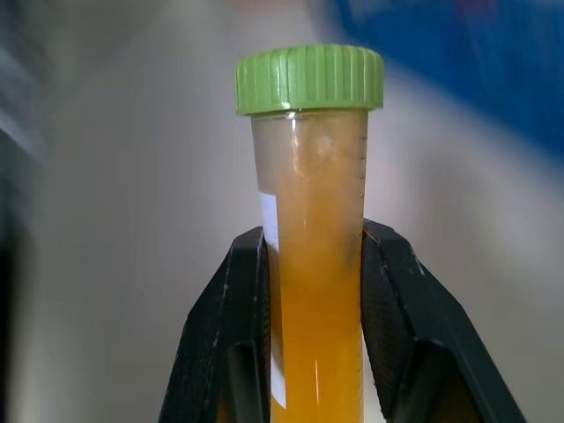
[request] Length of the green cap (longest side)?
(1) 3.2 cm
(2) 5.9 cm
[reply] 1
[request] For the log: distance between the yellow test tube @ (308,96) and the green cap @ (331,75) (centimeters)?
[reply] 0.6 cm
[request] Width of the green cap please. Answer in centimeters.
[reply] 1.2 cm
